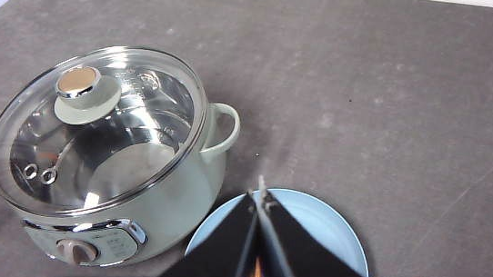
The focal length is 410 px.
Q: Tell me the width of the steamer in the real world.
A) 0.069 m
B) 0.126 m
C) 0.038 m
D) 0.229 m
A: D
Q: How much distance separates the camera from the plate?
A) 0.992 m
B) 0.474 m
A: B
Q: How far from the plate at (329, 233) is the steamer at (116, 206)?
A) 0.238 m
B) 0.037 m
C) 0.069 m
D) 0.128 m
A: A
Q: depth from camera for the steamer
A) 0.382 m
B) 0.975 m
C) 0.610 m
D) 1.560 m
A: A
